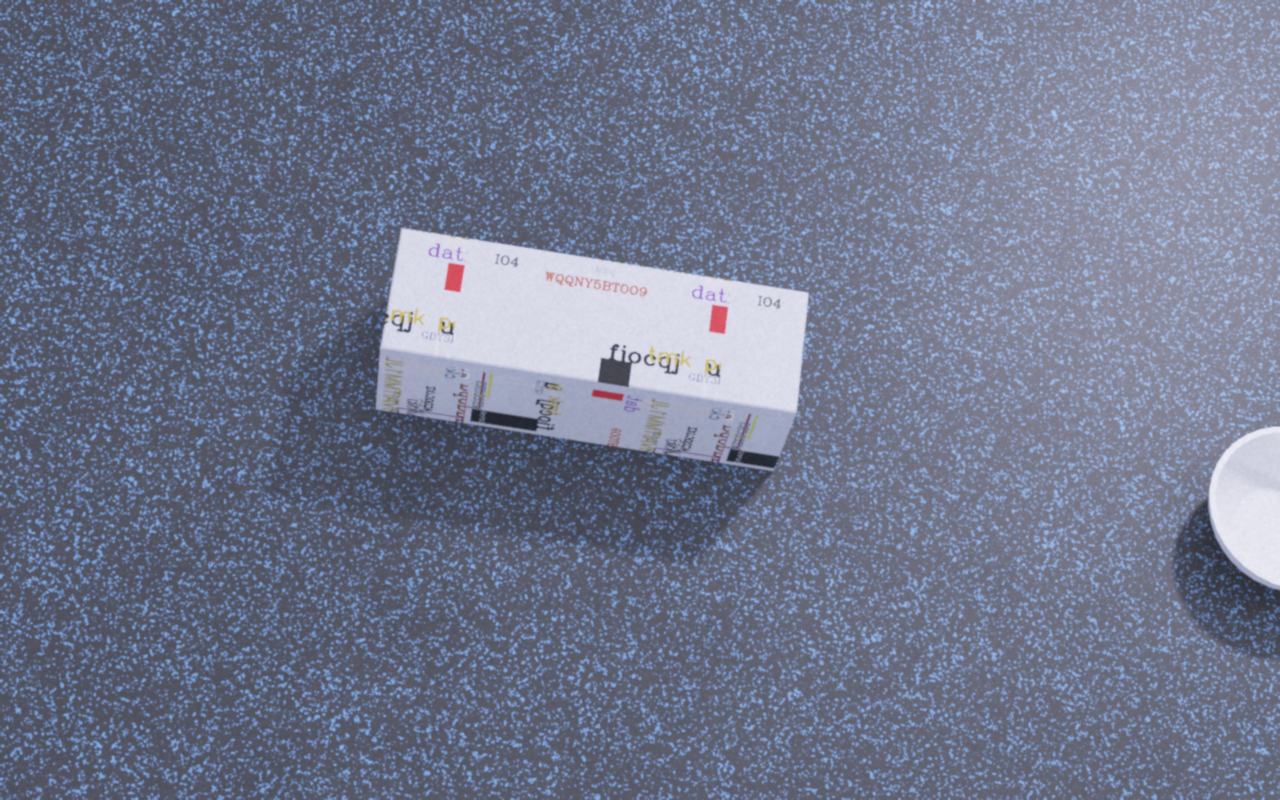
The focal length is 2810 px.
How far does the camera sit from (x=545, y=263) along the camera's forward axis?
1355 millimetres

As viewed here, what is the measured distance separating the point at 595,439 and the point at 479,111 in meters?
0.197

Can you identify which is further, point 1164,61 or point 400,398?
point 1164,61

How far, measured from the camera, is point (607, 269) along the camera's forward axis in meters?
1.358

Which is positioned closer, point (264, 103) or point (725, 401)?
point (725, 401)

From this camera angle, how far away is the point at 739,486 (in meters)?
1.395

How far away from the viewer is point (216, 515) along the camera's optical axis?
1357mm

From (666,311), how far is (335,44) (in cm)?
25.7

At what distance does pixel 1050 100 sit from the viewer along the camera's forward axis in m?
1.513

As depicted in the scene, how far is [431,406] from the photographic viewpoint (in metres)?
1.379

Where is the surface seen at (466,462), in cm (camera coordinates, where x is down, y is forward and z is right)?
(3.1, 138.4, -8.5)

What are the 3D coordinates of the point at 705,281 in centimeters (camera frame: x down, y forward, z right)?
(-5.7, 136.1, 3.2)

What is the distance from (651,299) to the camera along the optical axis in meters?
1.354

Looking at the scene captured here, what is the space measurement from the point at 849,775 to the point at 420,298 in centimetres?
30.6

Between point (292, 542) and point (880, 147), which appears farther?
point (880, 147)

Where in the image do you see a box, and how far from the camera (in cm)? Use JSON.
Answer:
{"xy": [591, 350], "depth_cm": 133.8}

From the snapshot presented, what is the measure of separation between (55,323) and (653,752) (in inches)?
14.34

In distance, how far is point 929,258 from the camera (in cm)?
146.3
